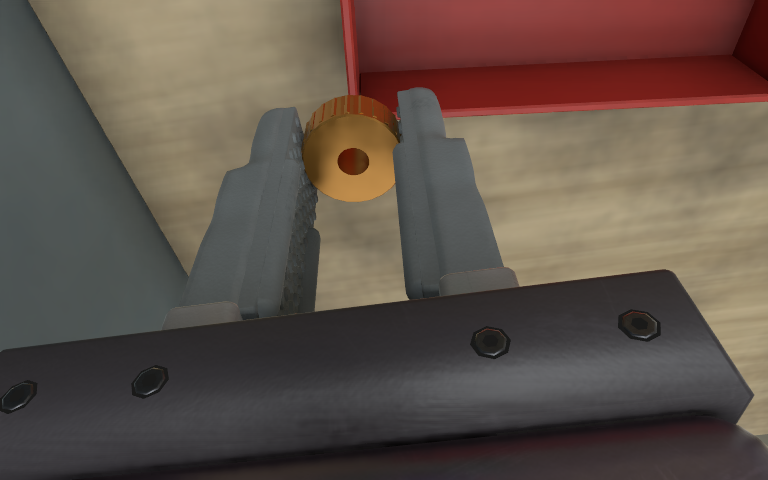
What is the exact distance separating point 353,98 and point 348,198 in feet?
0.092

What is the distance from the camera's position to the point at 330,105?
13.7 centimetres

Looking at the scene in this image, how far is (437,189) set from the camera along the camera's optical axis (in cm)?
10.3

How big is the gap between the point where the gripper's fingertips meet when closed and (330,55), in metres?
0.129

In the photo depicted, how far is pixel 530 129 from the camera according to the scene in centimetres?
29.3

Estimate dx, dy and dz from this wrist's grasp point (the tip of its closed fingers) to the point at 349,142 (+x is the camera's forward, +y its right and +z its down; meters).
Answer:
(-0.015, -0.001, 0.003)

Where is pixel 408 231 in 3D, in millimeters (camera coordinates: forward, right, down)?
(96, 5, -2)

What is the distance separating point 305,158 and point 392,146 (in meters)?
0.024

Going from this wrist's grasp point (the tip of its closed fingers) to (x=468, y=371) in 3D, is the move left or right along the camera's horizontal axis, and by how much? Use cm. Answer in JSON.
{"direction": "right", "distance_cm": 1.8}

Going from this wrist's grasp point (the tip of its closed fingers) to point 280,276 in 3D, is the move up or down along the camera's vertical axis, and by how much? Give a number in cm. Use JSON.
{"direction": "down", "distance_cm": 3.6}

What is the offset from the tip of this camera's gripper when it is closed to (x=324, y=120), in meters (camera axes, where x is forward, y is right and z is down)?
(-0.019, -0.007, -0.002)

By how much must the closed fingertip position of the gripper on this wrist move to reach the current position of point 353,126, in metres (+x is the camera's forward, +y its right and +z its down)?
(-0.018, 0.001, 0.000)

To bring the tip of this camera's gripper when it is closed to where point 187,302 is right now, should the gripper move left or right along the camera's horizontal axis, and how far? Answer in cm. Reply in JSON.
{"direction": "left", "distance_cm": 2.6}

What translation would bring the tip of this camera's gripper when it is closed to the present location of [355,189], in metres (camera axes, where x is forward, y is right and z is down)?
(-0.005, 0.000, 0.015)

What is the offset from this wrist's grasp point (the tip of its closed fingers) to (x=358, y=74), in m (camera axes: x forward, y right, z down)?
(0.099, -0.004, -0.052)

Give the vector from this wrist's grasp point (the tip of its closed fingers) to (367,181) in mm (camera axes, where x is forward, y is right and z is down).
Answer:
(-7, 4, 13)

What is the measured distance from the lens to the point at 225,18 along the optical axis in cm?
24.7

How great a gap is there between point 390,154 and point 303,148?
23mm

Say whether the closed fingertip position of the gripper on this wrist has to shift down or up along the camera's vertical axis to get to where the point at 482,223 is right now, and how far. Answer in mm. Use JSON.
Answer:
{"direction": "down", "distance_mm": 26}

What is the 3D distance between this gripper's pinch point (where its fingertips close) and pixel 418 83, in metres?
0.113
